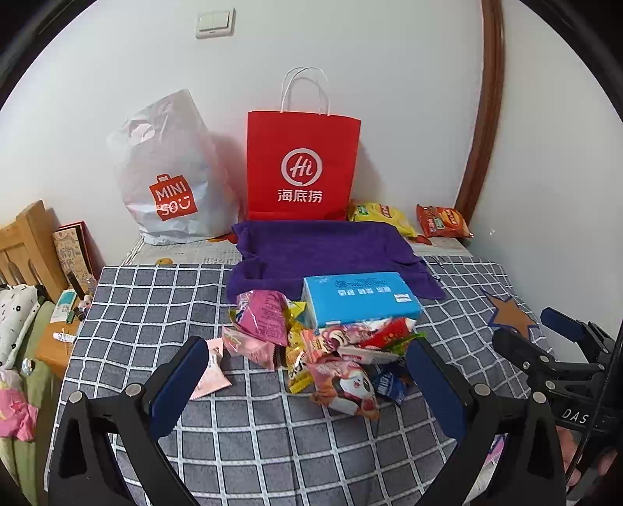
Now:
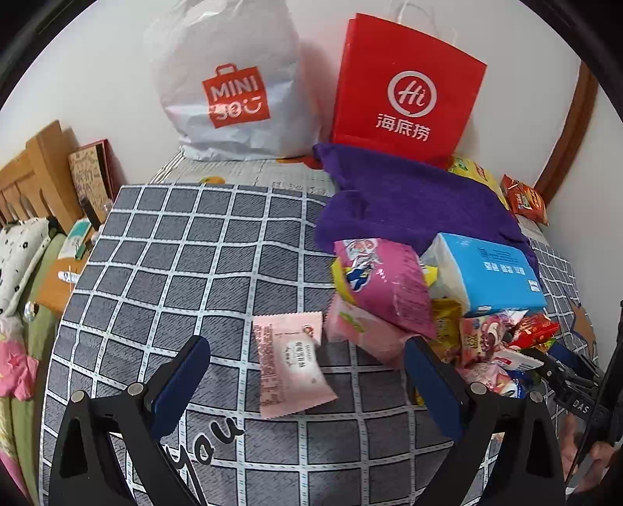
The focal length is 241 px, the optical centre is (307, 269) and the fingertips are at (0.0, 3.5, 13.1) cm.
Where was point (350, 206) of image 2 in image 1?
[247, 271]
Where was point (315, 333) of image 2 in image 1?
[219, 350]
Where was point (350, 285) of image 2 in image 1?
[236, 320]
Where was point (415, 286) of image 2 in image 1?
[273, 315]
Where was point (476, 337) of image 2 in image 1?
[318, 341]
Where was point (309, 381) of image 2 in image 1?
[214, 375]
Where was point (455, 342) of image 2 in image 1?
[303, 346]
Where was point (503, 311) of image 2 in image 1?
[358, 322]
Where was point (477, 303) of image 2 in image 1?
[323, 319]
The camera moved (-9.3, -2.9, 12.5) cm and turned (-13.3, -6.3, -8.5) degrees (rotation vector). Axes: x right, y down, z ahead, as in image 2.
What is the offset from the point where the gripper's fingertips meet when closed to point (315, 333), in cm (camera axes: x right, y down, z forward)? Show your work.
Match in image 1: (219, 350)
Lens distortion: too large to triangulate
Estimated depth ≈ 17.5 cm
Right of the camera ≈ 0.6 cm
Down from the camera ≈ 4.8 cm
Offset = (right, down, depth) − fingertips = (0.6, 4.8, 17.5) − (0.0, 3.5, 13.1) = (0.6, 1.3, 4.4) cm
Is that point where the fingertips would close? no
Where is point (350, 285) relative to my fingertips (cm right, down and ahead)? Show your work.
Match in image 1: (236, 320)
Lens distortion: too large to triangulate
Estimated depth ≈ 17.6 cm
Right of the camera = (x − centre x) × depth / focal length = (350 − 307) × 17.6 / 241 = 3.1 cm
Down from the camera = (y − centre y) × depth / focal length = (285 − 269) × 17.6 / 241 = 1.2 cm
Offset = (right, down, depth) − fingertips = (3.1, 1.2, 17.6) − (0.0, 3.5, 13.1) = (3.1, -2.3, 4.5) cm
Is that point where the fingertips would close? no
